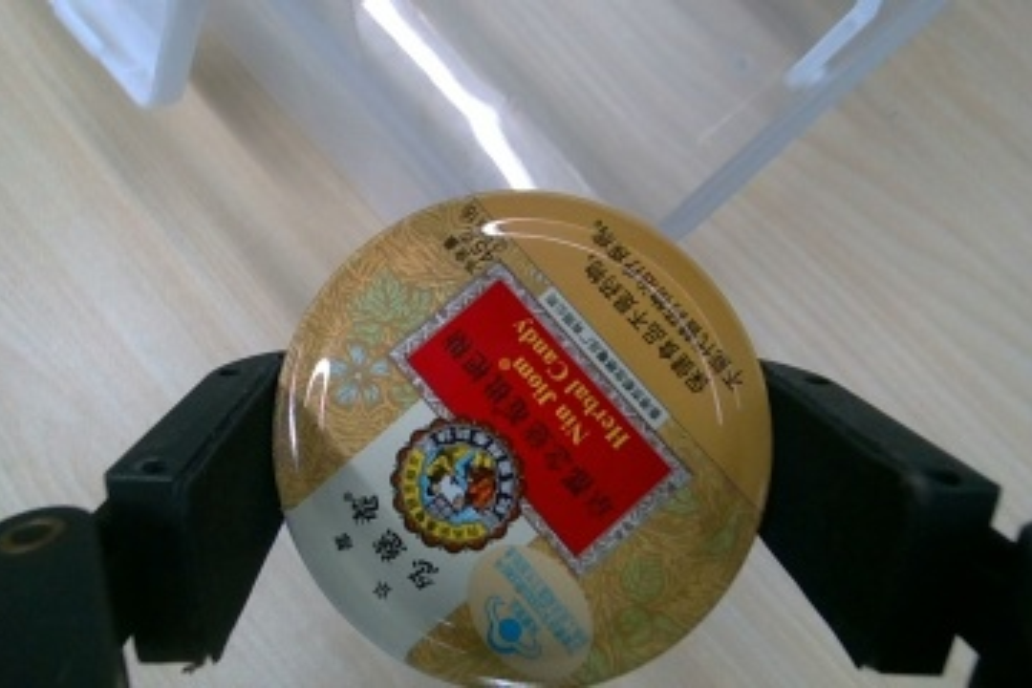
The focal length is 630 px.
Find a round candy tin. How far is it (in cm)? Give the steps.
Location: (523, 442)
Endpoints: (276, 438), (769, 438)
Span in pixels = 769 - 276 = 493 px
Physical span: about 6.6 cm
Distance from the camera = focal length * physical span / span in pixels = 630 * 6.6 / 493 = 8.4 cm
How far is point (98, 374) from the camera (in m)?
0.22
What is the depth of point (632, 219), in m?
0.08
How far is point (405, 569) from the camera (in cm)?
8.1
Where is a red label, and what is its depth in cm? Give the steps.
Location: (505, 379)
Endpoints: (453, 317), (624, 514)
Span in pixels = sqrt((624 - 453)^2 + (514 - 317)^2) = 261 px
Physical span: about 3.4 cm
Distance from the camera = focal length * physical span / span in pixels = 630 * 3.4 / 261 = 8.2 cm
